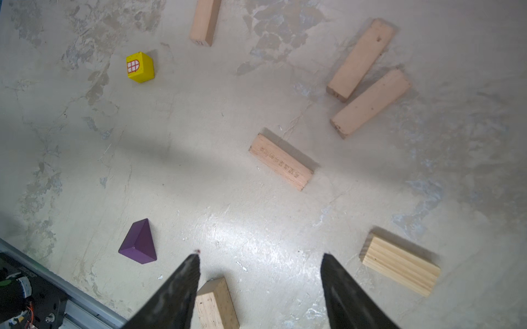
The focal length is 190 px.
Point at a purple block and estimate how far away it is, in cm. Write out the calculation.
Position in the image: (138, 249)
Edges: (131, 226), (139, 262)
Apparent size = √((139 - 131)² + (262 - 226)²) = 37 px
True size ≈ 5.0 cm
Depth = focal length · true size / apparent size = 190 · 5.0 / 37 = 25.7 cm
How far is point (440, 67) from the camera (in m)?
0.18
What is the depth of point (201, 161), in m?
0.25
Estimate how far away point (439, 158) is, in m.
0.18
